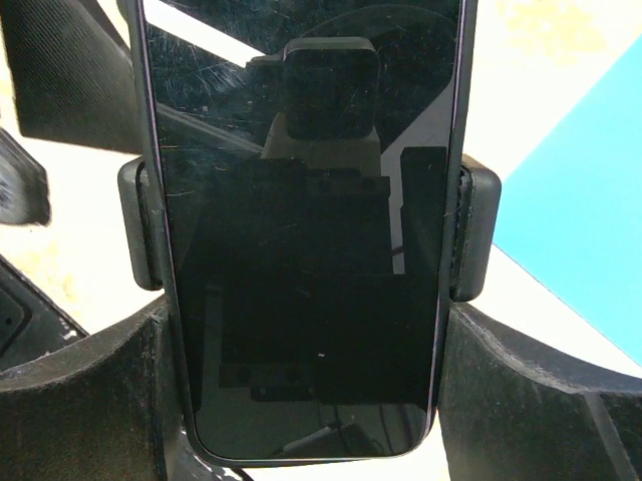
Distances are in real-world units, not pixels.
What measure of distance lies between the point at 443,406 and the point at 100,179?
368mm

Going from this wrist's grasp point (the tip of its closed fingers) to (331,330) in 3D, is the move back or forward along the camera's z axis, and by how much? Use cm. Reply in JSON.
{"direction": "back", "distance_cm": 3.6}

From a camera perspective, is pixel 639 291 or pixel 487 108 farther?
pixel 487 108

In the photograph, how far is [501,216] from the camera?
0.332 m

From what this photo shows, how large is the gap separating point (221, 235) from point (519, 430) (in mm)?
75

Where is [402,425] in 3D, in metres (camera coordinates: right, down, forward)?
(0.023, 0.053, 0.123)

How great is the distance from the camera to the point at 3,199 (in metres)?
0.086

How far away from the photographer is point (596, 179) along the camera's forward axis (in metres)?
0.326

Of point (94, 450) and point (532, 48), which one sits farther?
point (532, 48)

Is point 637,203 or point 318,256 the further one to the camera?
point 637,203

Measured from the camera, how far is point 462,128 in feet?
0.330

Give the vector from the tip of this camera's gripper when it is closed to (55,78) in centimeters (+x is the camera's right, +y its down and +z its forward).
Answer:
(-9.4, -7.7, 0.8)

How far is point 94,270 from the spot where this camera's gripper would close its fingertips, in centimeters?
29.1

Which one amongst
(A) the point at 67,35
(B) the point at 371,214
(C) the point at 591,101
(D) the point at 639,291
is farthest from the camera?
(C) the point at 591,101

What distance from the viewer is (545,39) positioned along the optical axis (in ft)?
1.184

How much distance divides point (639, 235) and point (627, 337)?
0.073m

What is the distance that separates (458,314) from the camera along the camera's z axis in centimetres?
11.2

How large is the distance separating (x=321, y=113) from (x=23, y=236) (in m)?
0.395

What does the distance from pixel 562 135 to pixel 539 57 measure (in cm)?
7.2

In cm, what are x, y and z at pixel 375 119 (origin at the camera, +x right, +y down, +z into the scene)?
(1.2, -2.7, 9.8)

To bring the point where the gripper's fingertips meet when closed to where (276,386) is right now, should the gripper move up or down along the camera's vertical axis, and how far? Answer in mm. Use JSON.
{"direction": "down", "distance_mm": 22}

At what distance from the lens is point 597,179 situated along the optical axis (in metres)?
0.326

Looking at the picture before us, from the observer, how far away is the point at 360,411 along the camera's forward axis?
0.397 ft

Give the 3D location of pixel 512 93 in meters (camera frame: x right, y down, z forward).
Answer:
(0.154, -0.119, 0.354)

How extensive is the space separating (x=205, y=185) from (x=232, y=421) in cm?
6.6

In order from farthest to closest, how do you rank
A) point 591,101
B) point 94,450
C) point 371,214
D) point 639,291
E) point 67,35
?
point 591,101
point 639,291
point 67,35
point 371,214
point 94,450

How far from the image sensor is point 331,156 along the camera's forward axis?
0.329 ft
